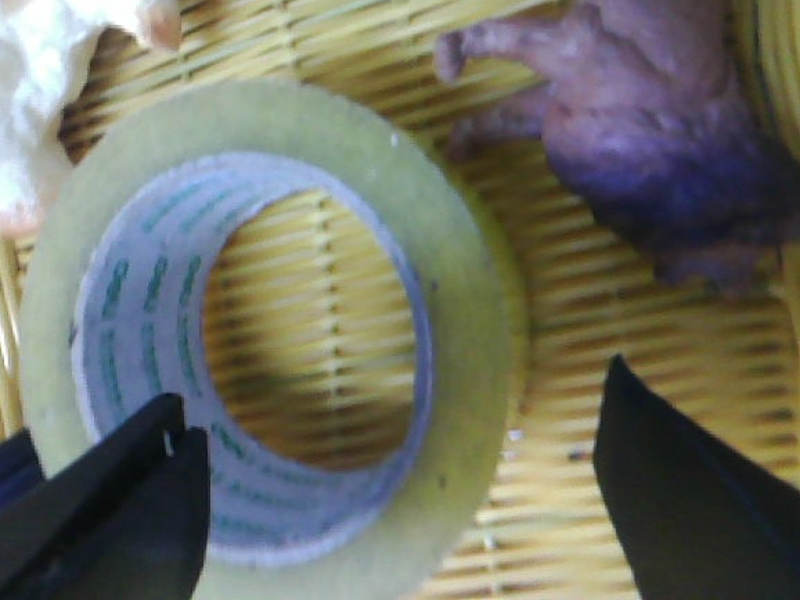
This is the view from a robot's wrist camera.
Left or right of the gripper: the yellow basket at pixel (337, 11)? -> left
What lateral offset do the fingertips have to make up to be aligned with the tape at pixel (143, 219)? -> left 57 millimeters
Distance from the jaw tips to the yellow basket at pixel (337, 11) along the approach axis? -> around 95 millimeters
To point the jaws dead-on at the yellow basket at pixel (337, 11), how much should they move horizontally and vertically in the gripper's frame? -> left 16 millimeters / up 67 millimeters
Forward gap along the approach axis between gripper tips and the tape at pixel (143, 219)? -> around 46 millimeters
